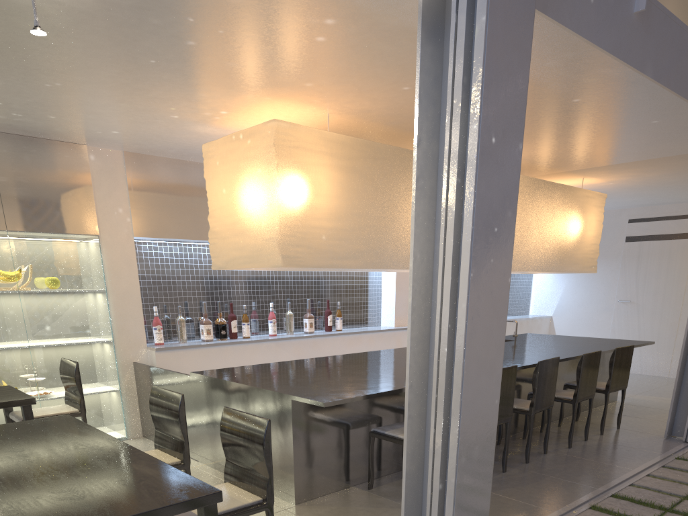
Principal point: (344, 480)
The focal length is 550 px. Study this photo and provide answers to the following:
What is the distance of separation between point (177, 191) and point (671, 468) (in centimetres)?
244

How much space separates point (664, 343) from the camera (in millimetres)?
4241

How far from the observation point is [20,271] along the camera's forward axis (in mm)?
2176

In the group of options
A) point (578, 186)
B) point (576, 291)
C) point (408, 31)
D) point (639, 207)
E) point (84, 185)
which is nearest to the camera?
point (408, 31)

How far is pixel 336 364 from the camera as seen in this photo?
2.37 metres

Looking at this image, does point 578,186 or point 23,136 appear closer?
point 23,136

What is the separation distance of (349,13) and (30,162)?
5.13 ft

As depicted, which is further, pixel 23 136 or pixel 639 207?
pixel 639 207

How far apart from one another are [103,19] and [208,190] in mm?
833

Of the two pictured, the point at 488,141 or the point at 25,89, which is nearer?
the point at 488,141

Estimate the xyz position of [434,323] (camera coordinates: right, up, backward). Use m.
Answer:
(0.21, 0.36, -1.26)

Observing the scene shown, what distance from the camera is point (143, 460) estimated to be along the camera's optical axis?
4.15 ft

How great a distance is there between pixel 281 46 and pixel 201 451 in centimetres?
139

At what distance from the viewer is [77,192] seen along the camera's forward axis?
7.35ft

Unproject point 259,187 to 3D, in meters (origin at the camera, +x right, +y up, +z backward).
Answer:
(-0.27, 0.94, -1.78)

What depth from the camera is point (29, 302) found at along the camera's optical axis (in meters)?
2.22

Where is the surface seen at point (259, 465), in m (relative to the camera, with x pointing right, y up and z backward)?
(-0.20, 0.03, -1.28)

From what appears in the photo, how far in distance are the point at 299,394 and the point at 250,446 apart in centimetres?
49

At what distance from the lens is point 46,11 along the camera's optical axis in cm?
113

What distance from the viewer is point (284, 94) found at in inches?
64.4

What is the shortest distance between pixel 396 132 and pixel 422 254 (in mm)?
1182

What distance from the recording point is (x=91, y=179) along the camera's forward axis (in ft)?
7.46

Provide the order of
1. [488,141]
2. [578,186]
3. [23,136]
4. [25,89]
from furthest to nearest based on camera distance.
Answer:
[578,186], [23,136], [25,89], [488,141]
